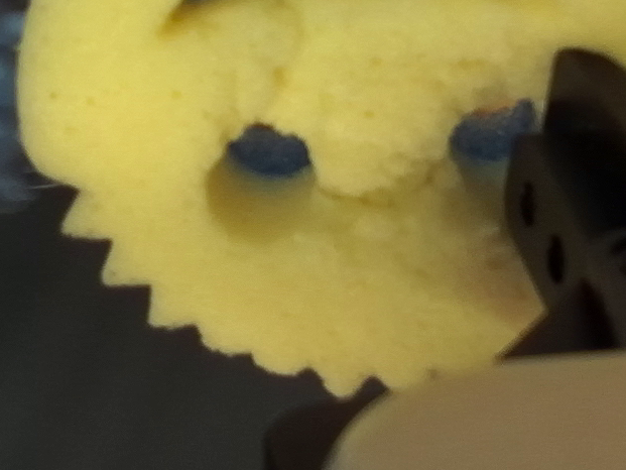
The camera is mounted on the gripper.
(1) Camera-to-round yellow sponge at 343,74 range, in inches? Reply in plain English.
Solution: From where the picture was taken, the round yellow sponge at 343,74 is about 6 inches away.
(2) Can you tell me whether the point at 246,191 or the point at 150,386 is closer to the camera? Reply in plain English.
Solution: In the depth comparison of the point at 246,191 and the point at 150,386, the closer one is the point at 246,191.
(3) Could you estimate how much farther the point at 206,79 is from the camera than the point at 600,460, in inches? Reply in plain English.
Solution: The range offset of the point at 206,79 beyond the point at 600,460 is 3 inches.
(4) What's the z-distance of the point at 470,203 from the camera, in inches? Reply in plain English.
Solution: From where the picture was taken, the point at 470,203 is about 7 inches away.
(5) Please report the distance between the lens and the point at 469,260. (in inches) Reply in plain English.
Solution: The camera depth at the point at 469,260 is 7 inches.
